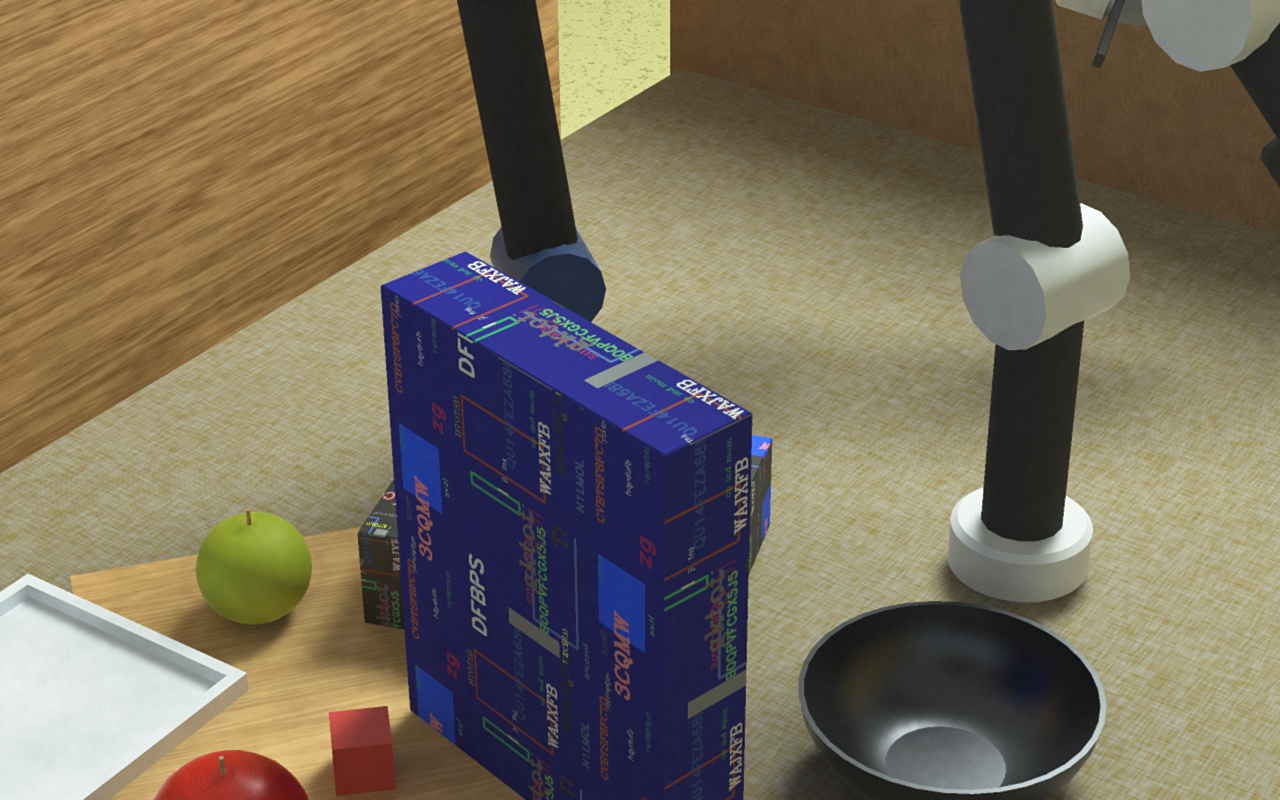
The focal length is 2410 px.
Of the two, the bowl at (x=950, y=704) and the box at (x=566, y=544), the farther is the bowl.
Between the box at (x=566, y=544) and the cube at (x=362, y=750), the distance is 0.20 m.
Measured from the camera, the cube at (x=362, y=750) is 1.26 m away.
Pixel (x=1202, y=44) is at a depth of 1.11 m.
